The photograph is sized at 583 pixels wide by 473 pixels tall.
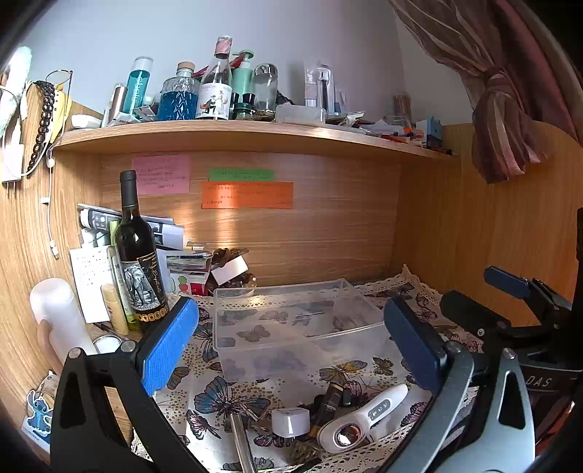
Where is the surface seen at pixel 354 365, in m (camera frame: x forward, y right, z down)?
(0.296, 0.097, 0.203)

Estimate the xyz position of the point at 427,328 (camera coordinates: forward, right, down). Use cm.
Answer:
(7.0, 5.3, 3.6)

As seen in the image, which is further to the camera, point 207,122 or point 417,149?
point 417,149

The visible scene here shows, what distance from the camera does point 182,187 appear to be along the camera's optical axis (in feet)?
1.443

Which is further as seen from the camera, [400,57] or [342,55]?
[400,57]

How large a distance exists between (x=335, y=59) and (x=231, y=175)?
43.2cm

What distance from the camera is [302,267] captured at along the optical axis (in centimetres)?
56.5

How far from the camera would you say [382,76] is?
0.504m

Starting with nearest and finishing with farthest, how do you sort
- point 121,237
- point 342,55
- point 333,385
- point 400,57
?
point 333,385
point 121,237
point 342,55
point 400,57

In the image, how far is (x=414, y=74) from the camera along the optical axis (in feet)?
1.577

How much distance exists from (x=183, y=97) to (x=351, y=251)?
0.525 metres

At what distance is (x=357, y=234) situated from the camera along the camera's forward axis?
1.915 ft

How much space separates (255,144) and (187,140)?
12.4cm

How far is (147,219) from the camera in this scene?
32.0cm

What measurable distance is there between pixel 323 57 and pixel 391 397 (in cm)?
72.4

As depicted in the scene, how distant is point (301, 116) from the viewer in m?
0.253

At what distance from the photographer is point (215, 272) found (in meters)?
0.431

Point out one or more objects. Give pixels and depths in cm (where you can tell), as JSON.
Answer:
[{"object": "white cylinder", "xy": [58, 320]}, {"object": "crowded shelf", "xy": [237, 131], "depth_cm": 25.5}, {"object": "white cap", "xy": [290, 422], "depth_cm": 17.0}, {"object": "dark wine bottle", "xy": [139, 255], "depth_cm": 27.4}, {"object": "dark tube", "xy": [330, 400], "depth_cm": 20.6}, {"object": "metal rod", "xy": [242, 444]}]
